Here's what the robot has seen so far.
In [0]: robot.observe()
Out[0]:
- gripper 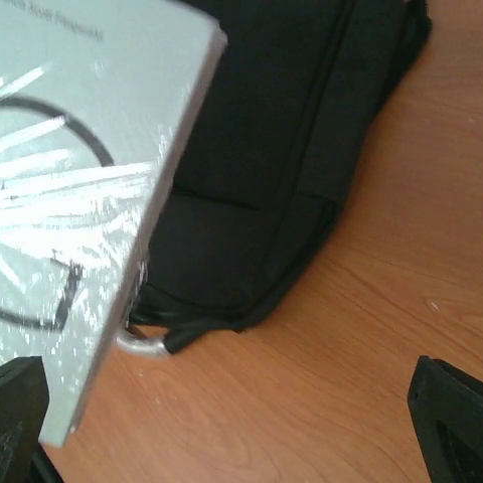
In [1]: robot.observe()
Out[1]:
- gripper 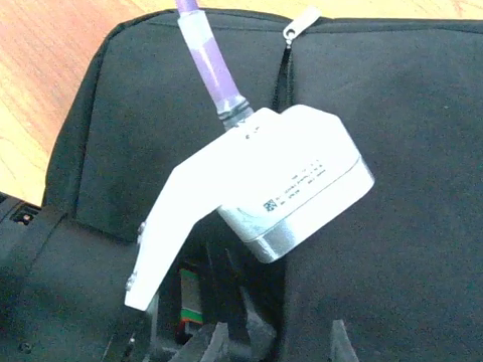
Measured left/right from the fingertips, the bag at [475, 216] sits 8.0 cm right.
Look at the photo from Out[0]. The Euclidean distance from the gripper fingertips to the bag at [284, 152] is 29.6 cm.
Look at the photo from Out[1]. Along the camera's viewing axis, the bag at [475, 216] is 16.0 cm out.
